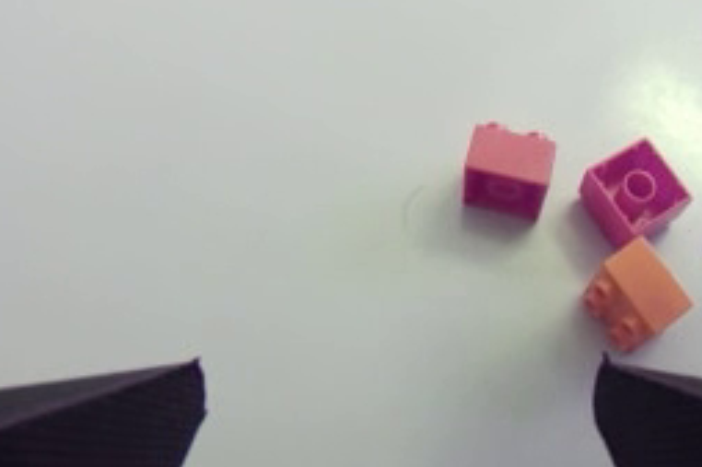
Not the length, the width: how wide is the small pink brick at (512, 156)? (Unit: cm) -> 3.0 cm
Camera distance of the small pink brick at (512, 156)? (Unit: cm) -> 22.5 cm
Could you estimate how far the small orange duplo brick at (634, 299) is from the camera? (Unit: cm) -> 19.9 cm
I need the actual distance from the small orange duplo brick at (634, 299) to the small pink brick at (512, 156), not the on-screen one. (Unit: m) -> 0.068 m
